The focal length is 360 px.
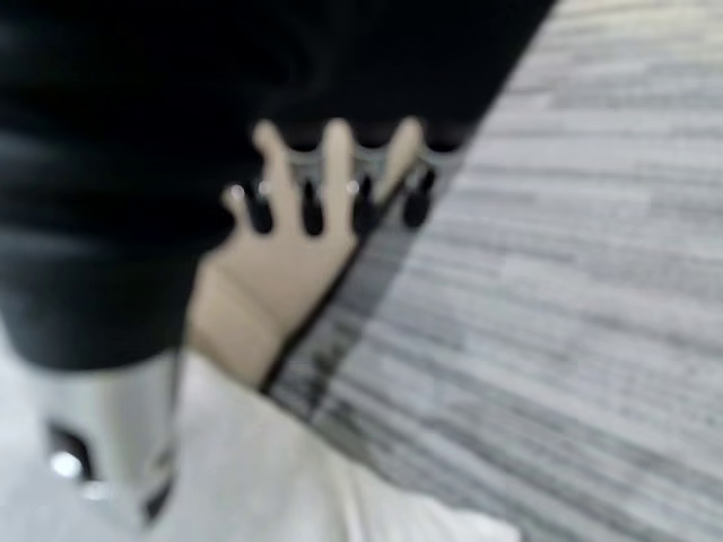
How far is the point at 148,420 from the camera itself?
101mm

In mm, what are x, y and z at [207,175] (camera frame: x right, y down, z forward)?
(-25, -20, 64)

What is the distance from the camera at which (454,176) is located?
25.53 inches

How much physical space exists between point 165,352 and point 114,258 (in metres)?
0.030

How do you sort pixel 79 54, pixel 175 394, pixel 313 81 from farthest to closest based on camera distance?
pixel 175 394
pixel 313 81
pixel 79 54

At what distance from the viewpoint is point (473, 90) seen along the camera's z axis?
0.079m

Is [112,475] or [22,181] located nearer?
[22,181]

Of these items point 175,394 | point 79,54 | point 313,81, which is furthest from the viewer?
point 175,394

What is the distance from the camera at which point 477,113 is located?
3.40 inches

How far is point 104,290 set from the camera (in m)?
0.066

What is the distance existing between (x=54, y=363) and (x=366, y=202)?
131mm

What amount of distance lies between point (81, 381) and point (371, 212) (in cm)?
13.4

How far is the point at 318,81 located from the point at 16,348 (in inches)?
3.15

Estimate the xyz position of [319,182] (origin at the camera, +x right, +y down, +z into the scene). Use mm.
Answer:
(-11, -47, 159)

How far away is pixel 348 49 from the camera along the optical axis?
6.6 centimetres

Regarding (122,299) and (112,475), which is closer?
(122,299)

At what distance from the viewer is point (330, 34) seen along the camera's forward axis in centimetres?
6.1

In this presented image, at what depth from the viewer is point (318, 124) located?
0.385ft

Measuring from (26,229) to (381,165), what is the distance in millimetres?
124

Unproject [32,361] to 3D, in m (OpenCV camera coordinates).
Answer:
(-0.064, 0.015, 0.073)

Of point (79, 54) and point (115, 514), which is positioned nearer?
point (79, 54)

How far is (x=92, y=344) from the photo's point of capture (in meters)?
0.073
